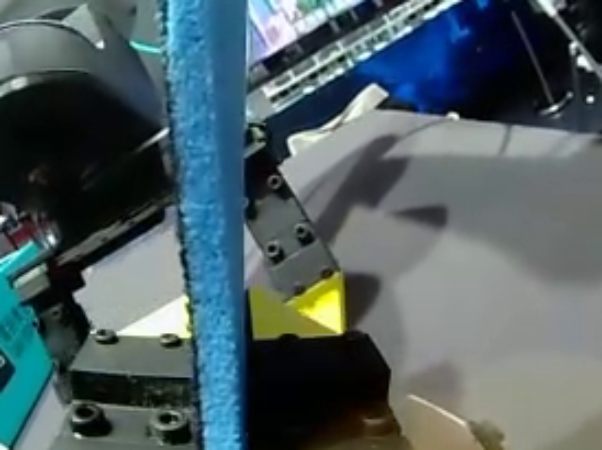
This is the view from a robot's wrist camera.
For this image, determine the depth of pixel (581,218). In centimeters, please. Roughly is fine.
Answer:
28
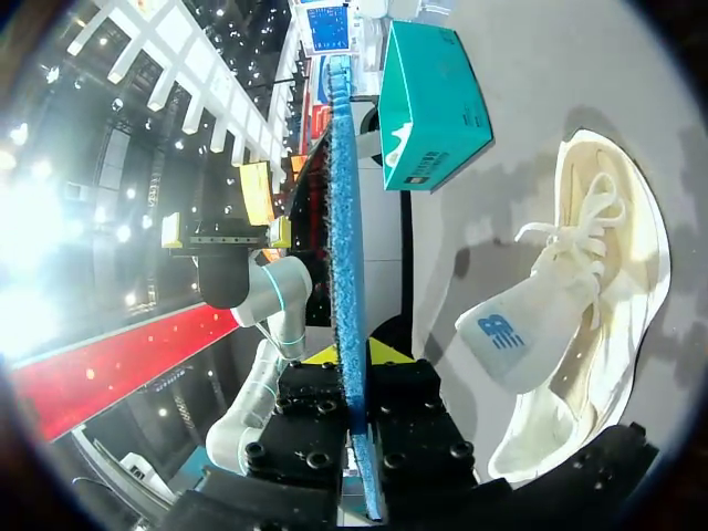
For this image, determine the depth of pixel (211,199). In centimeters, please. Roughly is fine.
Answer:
520
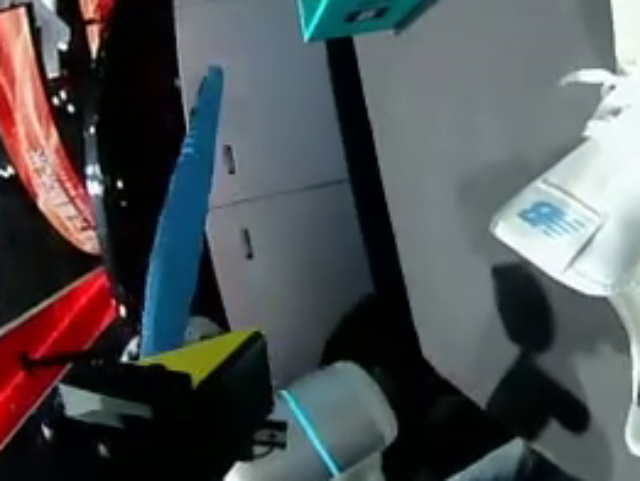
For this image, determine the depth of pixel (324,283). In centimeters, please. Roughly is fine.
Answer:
267
